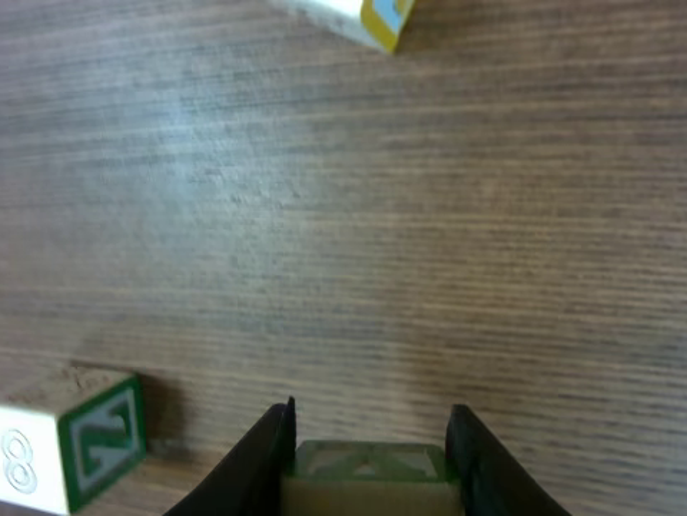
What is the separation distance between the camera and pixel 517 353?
11.4 centimetres

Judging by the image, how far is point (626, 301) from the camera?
0.104 m

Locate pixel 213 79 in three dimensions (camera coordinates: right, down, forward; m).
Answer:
(-0.035, -0.048, 0.127)

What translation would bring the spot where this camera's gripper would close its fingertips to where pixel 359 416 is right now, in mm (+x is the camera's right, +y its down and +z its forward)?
(-1, 10, 36)

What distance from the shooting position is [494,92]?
106 millimetres

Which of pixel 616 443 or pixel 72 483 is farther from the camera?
pixel 72 483

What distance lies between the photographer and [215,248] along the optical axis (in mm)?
136

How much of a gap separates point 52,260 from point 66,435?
0.058 meters

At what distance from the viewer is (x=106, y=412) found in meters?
0.139

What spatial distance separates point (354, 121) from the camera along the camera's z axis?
117 millimetres

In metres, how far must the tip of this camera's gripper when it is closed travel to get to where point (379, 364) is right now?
0.032

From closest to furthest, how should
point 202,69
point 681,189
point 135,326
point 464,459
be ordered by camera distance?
point 464,459, point 681,189, point 202,69, point 135,326

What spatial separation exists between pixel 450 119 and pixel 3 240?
151 millimetres

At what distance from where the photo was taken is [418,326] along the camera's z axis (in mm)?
121

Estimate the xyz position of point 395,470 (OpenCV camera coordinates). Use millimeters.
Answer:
(9, 36, 78)

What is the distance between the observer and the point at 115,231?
0.479 ft

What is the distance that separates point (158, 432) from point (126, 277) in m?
0.051

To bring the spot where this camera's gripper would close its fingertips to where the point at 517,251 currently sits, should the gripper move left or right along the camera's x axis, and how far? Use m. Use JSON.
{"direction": "right", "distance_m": 0.037}

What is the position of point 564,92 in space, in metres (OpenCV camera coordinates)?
(0.050, -0.037, 0.101)

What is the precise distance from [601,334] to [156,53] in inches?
5.45

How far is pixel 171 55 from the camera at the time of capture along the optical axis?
0.130 meters

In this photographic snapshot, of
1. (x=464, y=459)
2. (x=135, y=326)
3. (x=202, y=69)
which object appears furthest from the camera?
(x=135, y=326)

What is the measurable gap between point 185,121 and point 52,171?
52mm

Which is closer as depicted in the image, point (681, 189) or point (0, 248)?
point (681, 189)

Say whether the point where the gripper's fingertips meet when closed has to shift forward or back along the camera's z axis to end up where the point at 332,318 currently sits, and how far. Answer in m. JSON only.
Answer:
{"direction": "forward", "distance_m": 0.033}

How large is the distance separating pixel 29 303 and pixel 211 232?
77 mm

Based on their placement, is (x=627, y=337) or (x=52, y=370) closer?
(x=627, y=337)
